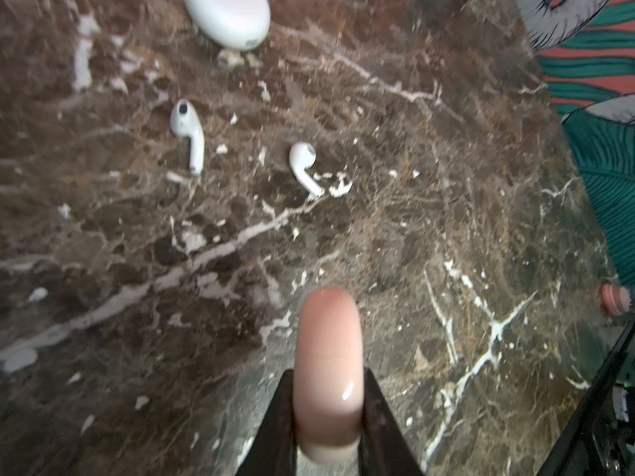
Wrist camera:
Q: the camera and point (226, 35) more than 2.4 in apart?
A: yes
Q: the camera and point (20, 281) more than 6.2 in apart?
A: no
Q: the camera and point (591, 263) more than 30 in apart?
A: no
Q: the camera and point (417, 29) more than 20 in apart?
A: no
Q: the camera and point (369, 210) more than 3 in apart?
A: yes
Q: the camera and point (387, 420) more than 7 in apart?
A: no
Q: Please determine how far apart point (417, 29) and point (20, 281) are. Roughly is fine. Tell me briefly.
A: I'd say 14 in.
